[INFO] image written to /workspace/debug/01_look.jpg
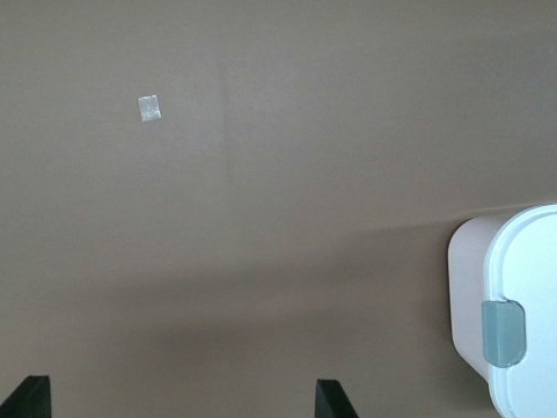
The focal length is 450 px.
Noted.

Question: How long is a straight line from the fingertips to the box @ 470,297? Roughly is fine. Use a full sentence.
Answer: The box @ 470,297 is located 447 millimeters from the end effector's fingertips.

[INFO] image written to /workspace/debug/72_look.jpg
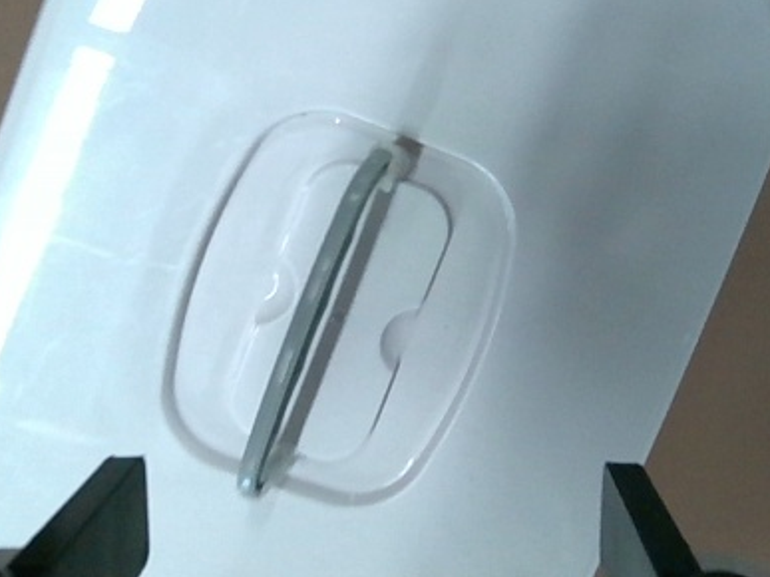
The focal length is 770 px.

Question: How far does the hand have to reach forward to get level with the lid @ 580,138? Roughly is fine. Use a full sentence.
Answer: Moving straight along its axis, the tool tip reaches the level of the lid @ 580,138 after 107 millimeters.

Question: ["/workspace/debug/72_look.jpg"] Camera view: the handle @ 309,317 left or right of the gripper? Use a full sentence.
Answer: With respect to the fingers, the handle @ 309,317 is located on the left.

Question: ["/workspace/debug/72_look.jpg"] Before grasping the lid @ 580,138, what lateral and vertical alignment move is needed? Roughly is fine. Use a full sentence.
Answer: Before approaching the lid @ 580,138, the arm must first move 63 millimeters to the right and 70 millimeters up.

